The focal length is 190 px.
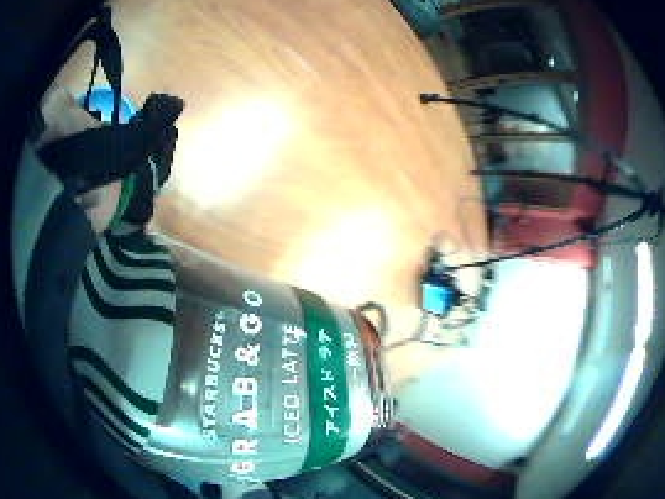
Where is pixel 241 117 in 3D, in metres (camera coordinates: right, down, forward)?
(-0.107, -0.148, 0.169)

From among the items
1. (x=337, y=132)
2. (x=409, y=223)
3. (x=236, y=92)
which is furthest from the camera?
(x=409, y=223)

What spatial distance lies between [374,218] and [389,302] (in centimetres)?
23.2

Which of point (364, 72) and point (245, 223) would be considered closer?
point (245, 223)

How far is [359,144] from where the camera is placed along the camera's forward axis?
0.294m

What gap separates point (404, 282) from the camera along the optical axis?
1.592 ft

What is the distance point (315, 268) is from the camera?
0.289 meters

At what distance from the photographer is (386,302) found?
450 mm

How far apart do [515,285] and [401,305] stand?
174.8 cm

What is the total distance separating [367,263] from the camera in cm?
36.7

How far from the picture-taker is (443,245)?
0.638 meters

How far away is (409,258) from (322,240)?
29.5cm

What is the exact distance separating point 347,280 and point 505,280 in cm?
196.2

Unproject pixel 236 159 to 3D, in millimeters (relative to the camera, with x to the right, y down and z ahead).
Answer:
(-110, -99, 183)

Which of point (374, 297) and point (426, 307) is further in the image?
point (426, 307)

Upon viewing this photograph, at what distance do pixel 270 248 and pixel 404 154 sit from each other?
1.207 feet

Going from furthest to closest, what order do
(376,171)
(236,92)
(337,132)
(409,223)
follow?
(409,223), (376,171), (337,132), (236,92)

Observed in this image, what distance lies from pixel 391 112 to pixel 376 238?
0.291 meters

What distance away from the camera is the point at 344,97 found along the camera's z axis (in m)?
0.254

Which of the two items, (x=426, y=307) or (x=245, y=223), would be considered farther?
(x=426, y=307)

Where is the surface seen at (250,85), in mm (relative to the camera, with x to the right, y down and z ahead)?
(-102, -192, 161)

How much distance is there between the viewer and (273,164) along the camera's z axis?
0.211m

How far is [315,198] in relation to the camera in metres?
0.262
